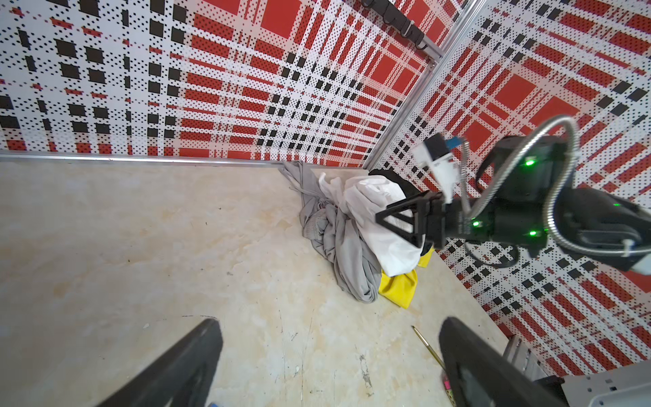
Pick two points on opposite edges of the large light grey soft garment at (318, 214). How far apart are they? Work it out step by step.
Real size ~ 43.3 cm
Opposite edges: (283, 165), (377, 296)
Apparent size = sqrt((377 - 283)**2 + (296 - 165)**2) = 161 px
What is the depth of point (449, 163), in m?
0.313
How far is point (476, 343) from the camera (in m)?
0.076
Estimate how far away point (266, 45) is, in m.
0.497
